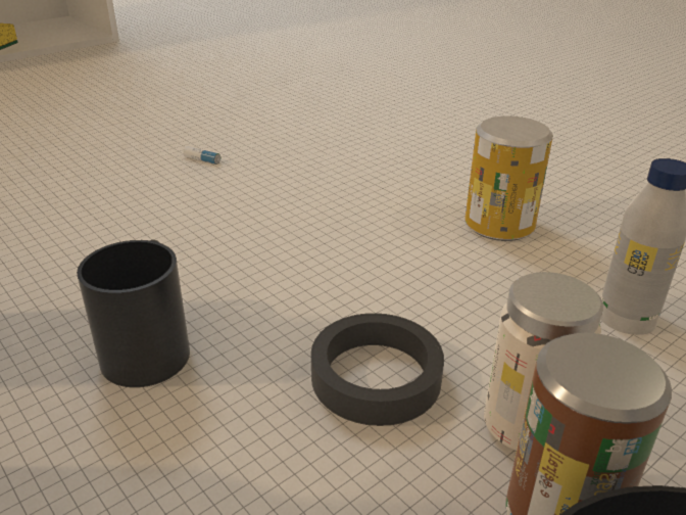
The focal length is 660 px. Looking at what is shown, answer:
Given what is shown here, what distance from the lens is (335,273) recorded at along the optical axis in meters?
0.633

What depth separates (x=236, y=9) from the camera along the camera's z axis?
1.582 m

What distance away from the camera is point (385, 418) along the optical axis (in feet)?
1.531

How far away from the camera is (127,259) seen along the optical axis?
1.688ft

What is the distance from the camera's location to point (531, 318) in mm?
395

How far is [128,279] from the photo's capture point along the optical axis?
524 mm

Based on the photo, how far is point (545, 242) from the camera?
0.685 m

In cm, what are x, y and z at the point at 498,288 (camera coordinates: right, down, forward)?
(14.4, 2.9, 61.5)

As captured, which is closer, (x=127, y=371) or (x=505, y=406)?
(x=505, y=406)

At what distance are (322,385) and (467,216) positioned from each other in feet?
0.988

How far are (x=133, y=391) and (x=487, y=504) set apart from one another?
0.266 m

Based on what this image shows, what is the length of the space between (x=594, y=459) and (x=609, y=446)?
0.012 metres

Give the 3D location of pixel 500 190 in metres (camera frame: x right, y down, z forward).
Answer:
(0.155, -0.066, 0.654)

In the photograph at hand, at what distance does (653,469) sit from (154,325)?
1.164 feet

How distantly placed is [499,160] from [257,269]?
255mm

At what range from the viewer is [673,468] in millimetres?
443

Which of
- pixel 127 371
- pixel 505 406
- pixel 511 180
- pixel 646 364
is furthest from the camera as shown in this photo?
pixel 511 180

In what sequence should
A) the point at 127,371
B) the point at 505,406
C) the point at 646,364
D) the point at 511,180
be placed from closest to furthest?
the point at 646,364
the point at 505,406
the point at 127,371
the point at 511,180

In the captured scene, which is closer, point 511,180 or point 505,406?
point 505,406

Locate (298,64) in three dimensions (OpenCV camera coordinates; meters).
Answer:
(-0.081, -0.350, 1.205)

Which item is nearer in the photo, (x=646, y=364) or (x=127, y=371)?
(x=646, y=364)

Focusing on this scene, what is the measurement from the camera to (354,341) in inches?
21.17

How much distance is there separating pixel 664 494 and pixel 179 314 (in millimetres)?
337
